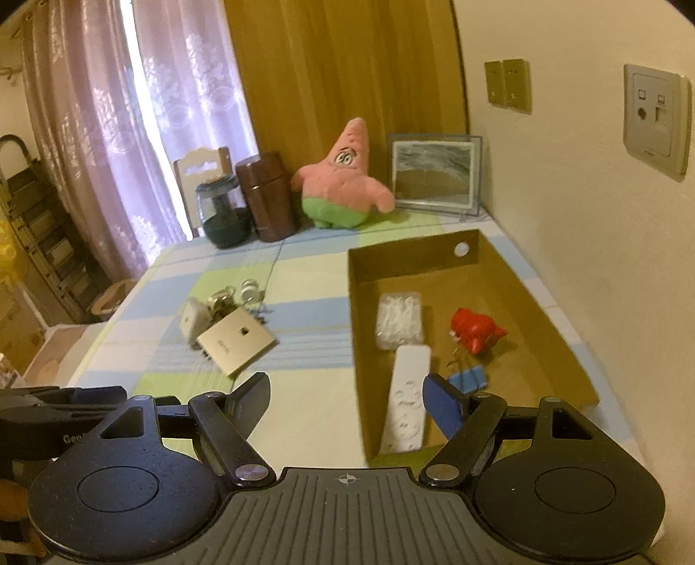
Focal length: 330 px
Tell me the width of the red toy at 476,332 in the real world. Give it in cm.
That'd be about 4.4cm.
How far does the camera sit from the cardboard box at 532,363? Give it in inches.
Around 13.0in.
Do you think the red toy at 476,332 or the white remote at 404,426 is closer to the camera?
It's the white remote.
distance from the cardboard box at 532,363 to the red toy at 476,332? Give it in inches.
Approximately 3.2in.
